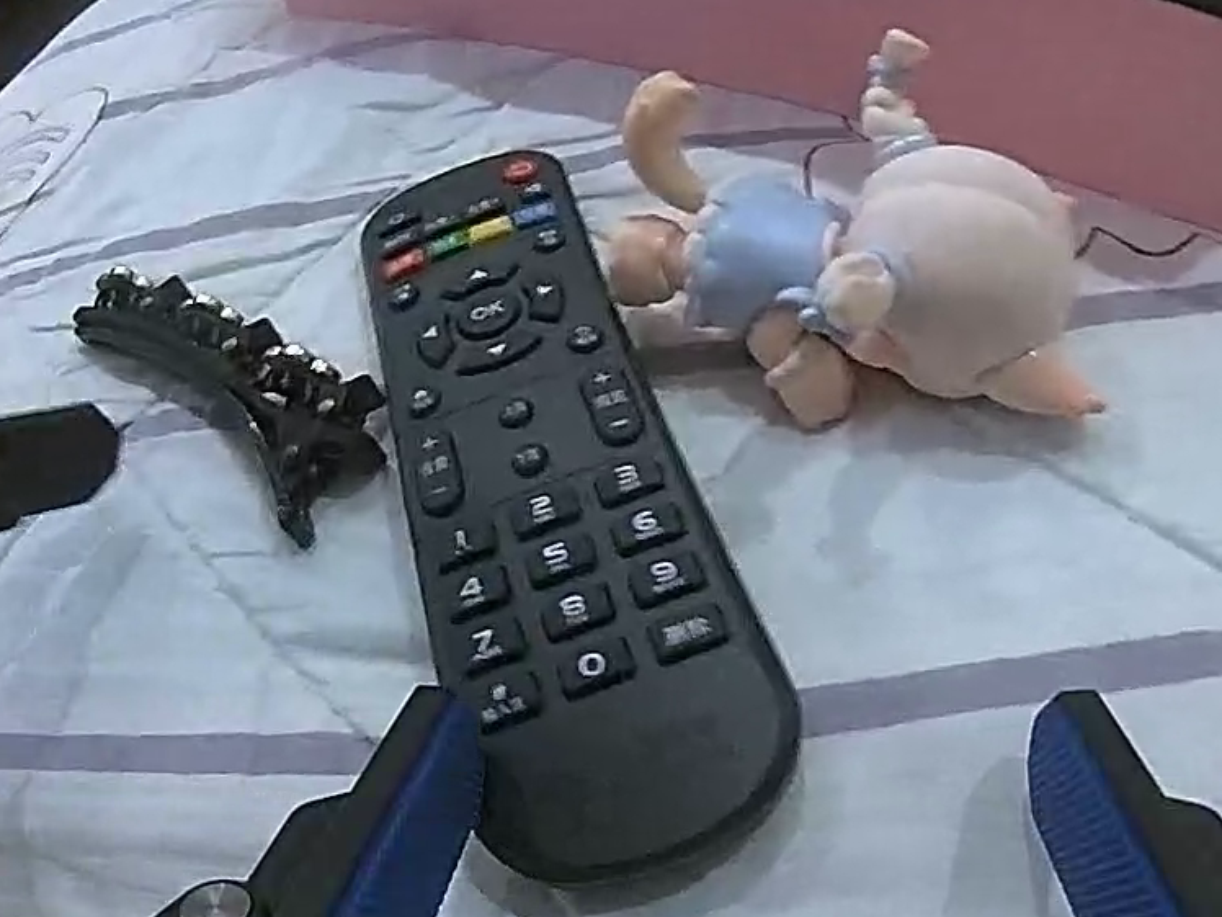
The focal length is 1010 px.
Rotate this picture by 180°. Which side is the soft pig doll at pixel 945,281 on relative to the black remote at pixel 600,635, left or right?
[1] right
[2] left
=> [2] left
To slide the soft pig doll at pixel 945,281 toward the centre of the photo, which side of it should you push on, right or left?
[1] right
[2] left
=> [1] right
